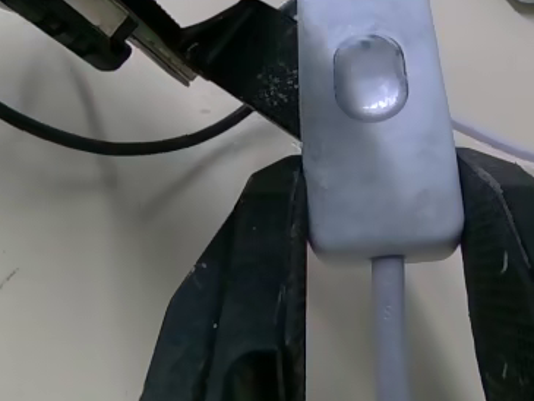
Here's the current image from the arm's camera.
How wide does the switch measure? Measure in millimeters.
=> Roughly 12 mm.
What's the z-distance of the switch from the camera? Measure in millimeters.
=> Roughly 94 mm.
